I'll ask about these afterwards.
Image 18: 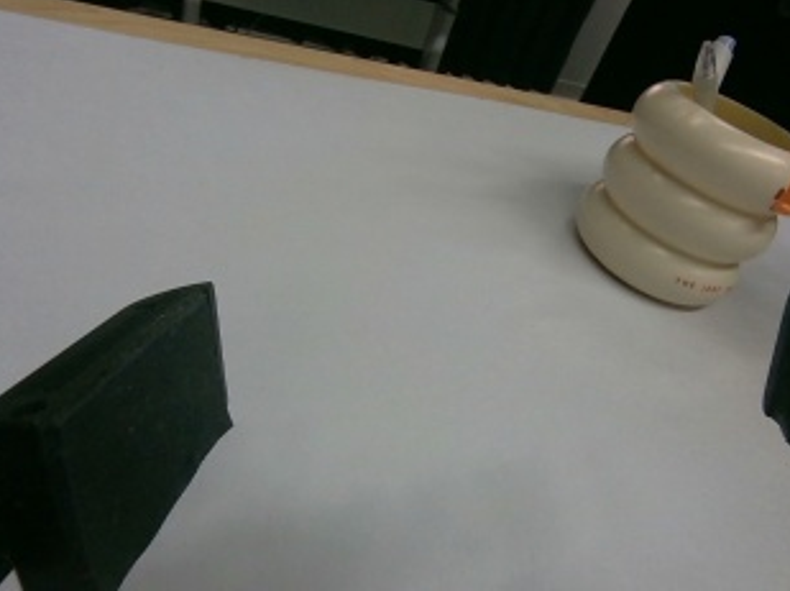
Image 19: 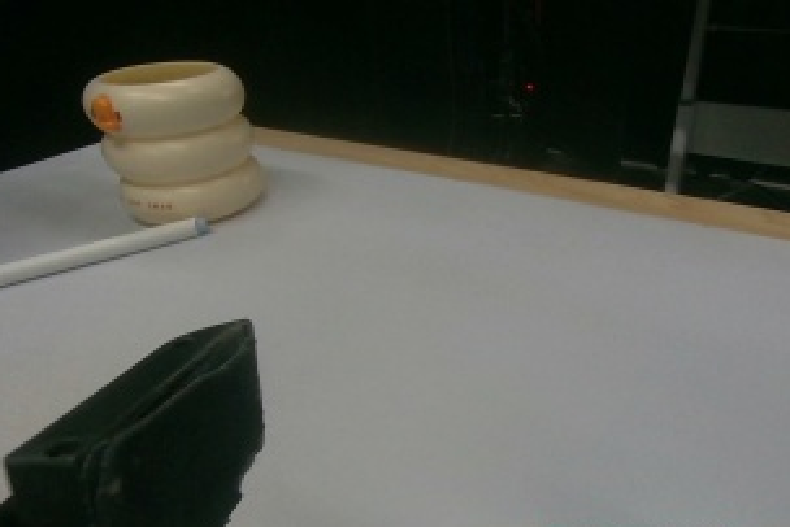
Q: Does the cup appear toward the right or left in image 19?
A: left
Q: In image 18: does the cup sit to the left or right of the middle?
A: right
